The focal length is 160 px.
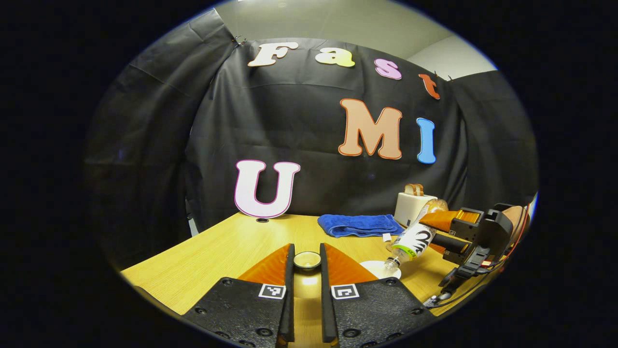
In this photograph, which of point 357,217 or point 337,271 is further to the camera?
point 357,217

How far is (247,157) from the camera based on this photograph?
63.4 centimetres

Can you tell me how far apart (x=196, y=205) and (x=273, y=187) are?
372 mm

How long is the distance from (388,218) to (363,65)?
36.16 inches

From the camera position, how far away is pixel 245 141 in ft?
2.058

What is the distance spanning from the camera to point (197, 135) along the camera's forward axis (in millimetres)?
507

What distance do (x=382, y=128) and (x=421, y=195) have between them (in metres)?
0.377

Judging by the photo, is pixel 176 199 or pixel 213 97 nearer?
pixel 176 199

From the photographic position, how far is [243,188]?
24.20 inches

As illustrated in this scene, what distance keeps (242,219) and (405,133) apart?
84.1 centimetres

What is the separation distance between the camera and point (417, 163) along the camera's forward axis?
0.623 m

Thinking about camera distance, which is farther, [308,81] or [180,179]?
[308,81]

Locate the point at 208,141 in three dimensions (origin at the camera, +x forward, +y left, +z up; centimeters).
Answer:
(54.2, 42.3, 16.9)

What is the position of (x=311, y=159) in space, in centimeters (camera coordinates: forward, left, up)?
(64.9, -1.3, 8.0)

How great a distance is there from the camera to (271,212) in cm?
58.6

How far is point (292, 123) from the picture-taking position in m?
0.639

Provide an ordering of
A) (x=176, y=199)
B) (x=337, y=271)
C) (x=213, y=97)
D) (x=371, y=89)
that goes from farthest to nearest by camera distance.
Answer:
(x=371, y=89), (x=213, y=97), (x=176, y=199), (x=337, y=271)

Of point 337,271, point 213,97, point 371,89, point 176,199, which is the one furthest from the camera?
point 371,89

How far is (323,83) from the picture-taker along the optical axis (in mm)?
628

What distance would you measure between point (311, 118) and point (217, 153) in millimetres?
446

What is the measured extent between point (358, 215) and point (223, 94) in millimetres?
915

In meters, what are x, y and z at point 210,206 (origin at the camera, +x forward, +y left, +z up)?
(0.571, 0.427, -0.147)

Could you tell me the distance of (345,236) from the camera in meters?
0.444
